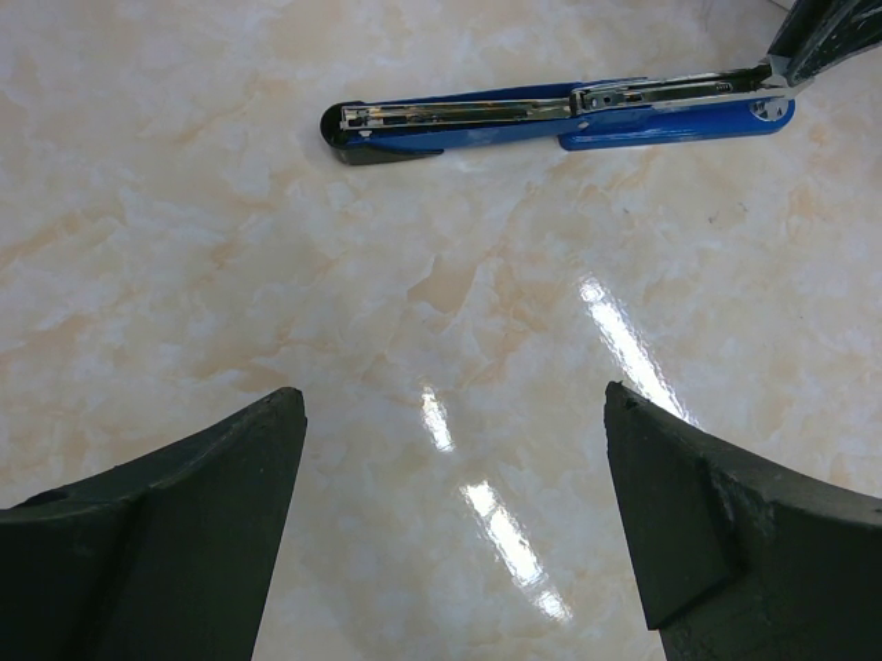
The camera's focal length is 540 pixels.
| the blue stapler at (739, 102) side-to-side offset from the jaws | right 17 cm |
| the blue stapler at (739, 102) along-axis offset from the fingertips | 23 cm |
